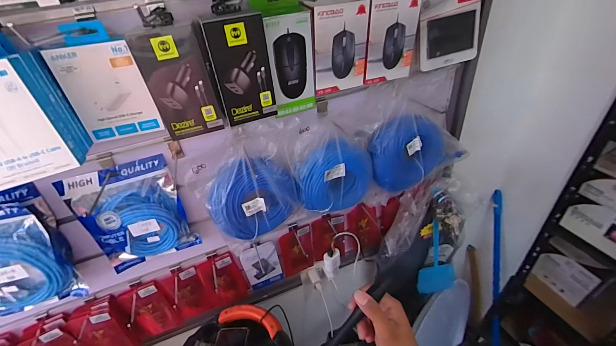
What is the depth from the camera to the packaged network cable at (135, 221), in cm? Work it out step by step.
Edge pixels: (64, 203), (167, 164)
Real span across the line of sight ≈ 21.3 cm
Apparent span = sqrt((167 - 64)^2 + (203 - 164)^2) = 110 px
Focal length ≈ 290 px
Depth = focal length * real span / apparent span = 290 * 21.3 / 110 = 56.2 cm
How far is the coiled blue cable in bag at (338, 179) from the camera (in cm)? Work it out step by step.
Edge pixels: (294, 174), (372, 174)
Real span across the line of sight ≈ 17.0 cm
Apparent span = 372 - 294 = 78 px
Depth = focal length * real span / apparent span = 290 * 17.0 / 78 = 63.2 cm
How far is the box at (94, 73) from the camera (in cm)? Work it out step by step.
Edge pixels: (69, 23), (125, 136)
Real span across the line of sight ≈ 17.7 cm
Apparent span = sqrt((125 - 69)^2 + (136 - 23)^2) = 126 px
Depth = focal length * real span / apparent span = 290 * 17.7 / 126 = 40.7 cm
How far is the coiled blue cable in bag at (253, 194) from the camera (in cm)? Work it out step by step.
Edge pixels: (206, 201), (299, 201)
Real span across the line of sight ≈ 18.8 cm
Apparent span = 299 - 206 = 93 px
Depth = focal length * real span / apparent span = 290 * 18.8 / 93 = 58.6 cm
